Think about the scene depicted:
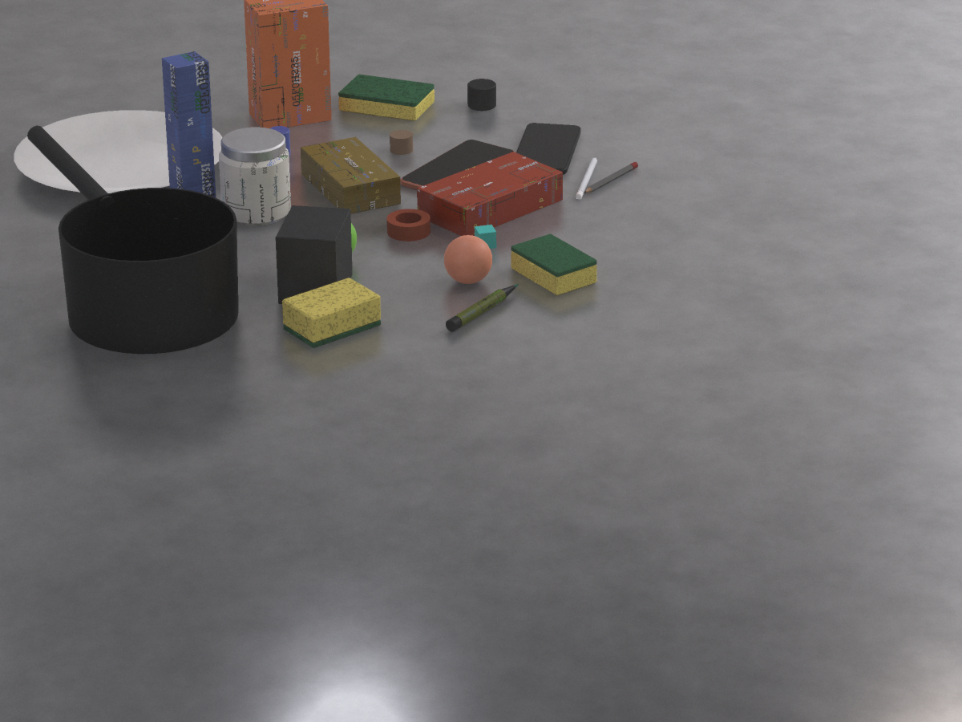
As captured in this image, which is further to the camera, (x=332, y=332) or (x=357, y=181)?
(x=357, y=181)

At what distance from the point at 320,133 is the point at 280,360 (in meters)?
0.65

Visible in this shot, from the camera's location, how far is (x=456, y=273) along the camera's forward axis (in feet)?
10.71

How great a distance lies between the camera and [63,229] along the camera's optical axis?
10.434ft

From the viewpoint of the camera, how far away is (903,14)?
407.3 centimetres

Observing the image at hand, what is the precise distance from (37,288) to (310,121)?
57.3 centimetres

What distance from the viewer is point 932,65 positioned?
3.90 metres

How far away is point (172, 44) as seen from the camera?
398.1cm

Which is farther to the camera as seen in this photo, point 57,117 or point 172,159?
point 57,117

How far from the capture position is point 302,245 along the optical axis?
3.21 m

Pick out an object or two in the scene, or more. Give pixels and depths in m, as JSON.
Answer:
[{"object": "box", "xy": [313, 249], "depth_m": 3.206}, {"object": "cube", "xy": [487, 235], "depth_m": 3.366}]

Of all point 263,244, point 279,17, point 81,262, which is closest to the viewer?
point 81,262

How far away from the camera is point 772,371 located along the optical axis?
3090mm

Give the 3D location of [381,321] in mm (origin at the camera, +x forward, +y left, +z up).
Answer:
(3205, 114, 45)

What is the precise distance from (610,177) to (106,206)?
668mm

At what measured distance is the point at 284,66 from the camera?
144.52 inches

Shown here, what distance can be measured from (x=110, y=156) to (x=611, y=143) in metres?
0.65

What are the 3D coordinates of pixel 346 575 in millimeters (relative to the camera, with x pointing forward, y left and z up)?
(2720, 130, -207)
